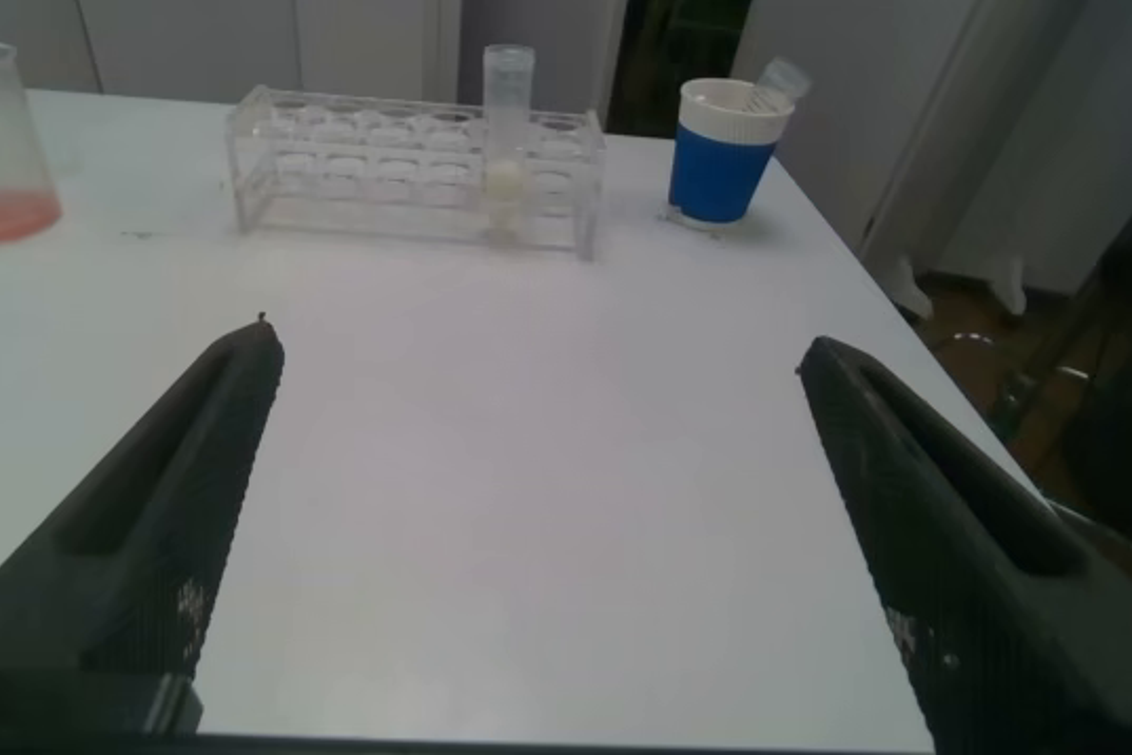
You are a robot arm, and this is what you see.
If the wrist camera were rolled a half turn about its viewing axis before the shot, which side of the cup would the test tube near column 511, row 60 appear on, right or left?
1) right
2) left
1) right
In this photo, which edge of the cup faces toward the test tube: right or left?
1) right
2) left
2) left
